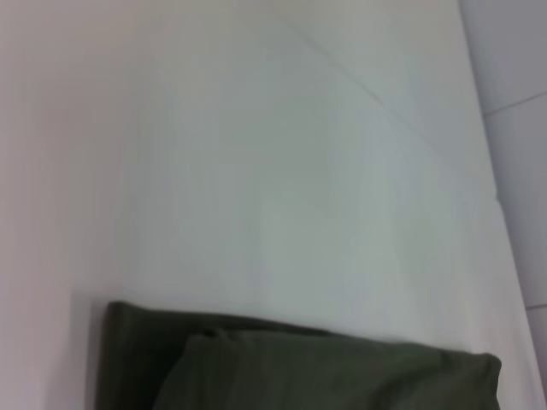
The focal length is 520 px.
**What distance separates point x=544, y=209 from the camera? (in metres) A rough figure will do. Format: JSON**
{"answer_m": 0.93}

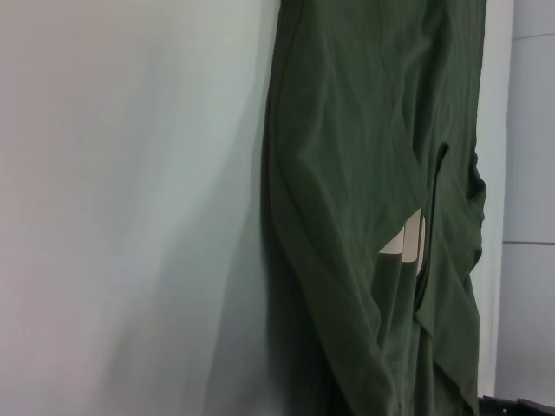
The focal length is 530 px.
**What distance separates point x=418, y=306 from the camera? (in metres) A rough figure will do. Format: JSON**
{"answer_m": 0.38}

